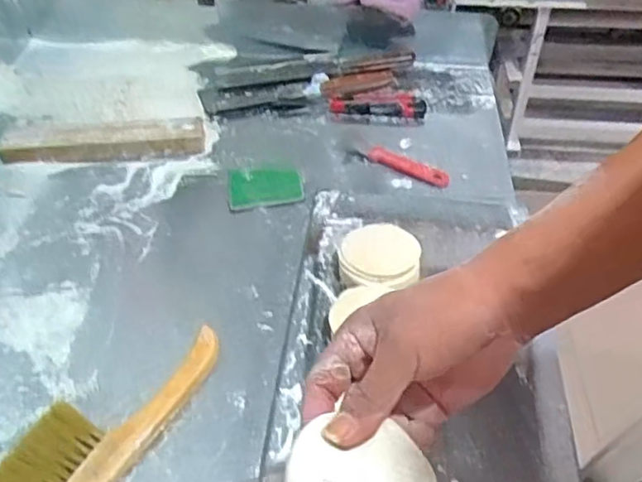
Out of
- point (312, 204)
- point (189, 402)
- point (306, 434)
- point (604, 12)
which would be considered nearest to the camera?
point (306, 434)

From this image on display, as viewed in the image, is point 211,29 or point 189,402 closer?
point 189,402

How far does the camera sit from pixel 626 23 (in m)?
2.051

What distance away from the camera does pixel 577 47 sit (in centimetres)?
235.0

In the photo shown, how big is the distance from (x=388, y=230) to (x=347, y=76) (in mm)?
388

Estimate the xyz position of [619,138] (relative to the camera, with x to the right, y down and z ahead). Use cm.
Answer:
(119.4, -40.9, 249.6)

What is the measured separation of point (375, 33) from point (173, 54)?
360 millimetres

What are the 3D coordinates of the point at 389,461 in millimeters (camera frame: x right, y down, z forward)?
(38, 124, 349)

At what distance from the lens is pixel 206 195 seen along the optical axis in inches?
32.21

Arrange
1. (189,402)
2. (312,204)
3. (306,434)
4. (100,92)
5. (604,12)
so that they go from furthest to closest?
(604,12) → (100,92) → (312,204) → (189,402) → (306,434)

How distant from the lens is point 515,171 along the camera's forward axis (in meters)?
2.322

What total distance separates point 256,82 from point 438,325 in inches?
28.41

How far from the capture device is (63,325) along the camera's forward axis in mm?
667

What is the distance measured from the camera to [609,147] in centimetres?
251.1

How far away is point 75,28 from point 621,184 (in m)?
0.992

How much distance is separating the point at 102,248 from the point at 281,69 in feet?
1.485

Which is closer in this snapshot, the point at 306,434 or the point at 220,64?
the point at 306,434

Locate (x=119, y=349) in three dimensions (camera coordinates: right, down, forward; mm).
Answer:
(-209, 112, 645)

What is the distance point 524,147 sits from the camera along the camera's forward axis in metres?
2.379

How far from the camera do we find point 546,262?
373mm

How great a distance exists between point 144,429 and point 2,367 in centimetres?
18.0

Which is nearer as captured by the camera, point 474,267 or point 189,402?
point 474,267

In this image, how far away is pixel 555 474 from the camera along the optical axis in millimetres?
540
